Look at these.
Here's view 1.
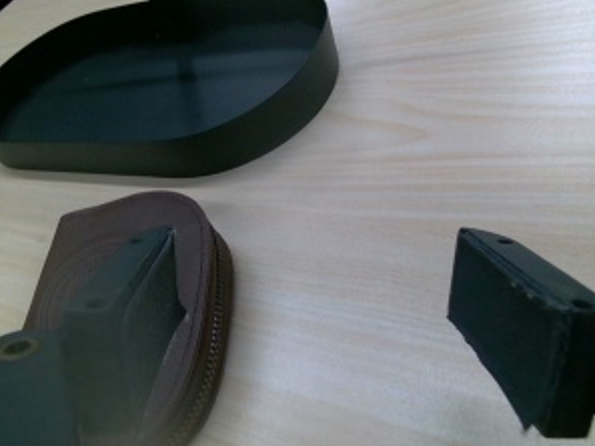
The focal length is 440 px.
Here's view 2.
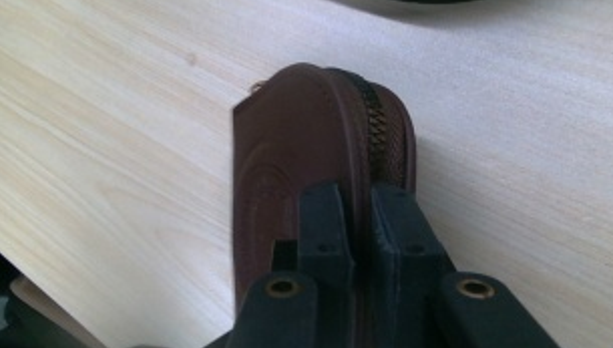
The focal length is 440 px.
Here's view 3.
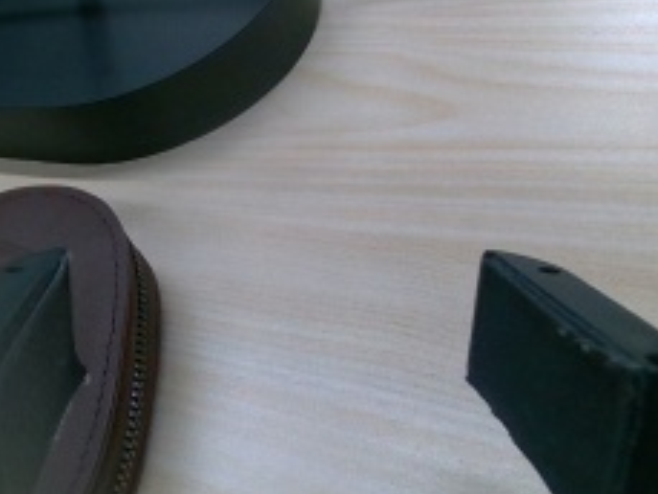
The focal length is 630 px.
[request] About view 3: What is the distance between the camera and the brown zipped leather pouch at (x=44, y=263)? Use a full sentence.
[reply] From the lens, the brown zipped leather pouch at (x=44, y=263) is about 8.8cm away.
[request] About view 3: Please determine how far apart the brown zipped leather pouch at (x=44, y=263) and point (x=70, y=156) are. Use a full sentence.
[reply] The real-world distance between the brown zipped leather pouch at (x=44, y=263) and point (x=70, y=156) is approximately 14.8cm.
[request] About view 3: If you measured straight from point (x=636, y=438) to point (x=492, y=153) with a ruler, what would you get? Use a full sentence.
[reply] The Euclidean distance from point (x=636, y=438) to point (x=492, y=153) measures 13.6cm.
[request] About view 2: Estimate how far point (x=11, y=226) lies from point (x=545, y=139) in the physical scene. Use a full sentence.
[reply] distance from point (x=545, y=139) to point (x=11, y=226) is roughly 27.8cm
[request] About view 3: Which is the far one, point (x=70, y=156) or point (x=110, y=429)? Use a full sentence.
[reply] Of point (x=70, y=156) and point (x=110, y=429), the one with the larger depth is point (x=70, y=156).
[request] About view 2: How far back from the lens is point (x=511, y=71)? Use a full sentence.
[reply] Point (x=511, y=71) sits 14.9cm from the camera.
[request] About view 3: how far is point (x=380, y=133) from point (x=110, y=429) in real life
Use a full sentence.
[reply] Measured point to point, point (x=110, y=429) and point (x=380, y=133) are 12.6cm apart.
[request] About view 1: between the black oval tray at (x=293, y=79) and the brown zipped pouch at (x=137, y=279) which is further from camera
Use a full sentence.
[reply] Out of the black oval tray at (x=293, y=79) and the brown zipped pouch at (x=137, y=279), the one further from the camera is the black oval tray.
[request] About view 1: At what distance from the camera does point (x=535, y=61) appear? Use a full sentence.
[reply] Point (x=535, y=61) sits 22.1cm from the camera.
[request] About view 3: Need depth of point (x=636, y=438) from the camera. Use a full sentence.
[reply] The camera depth at point (x=636, y=438) is 7.2cm.
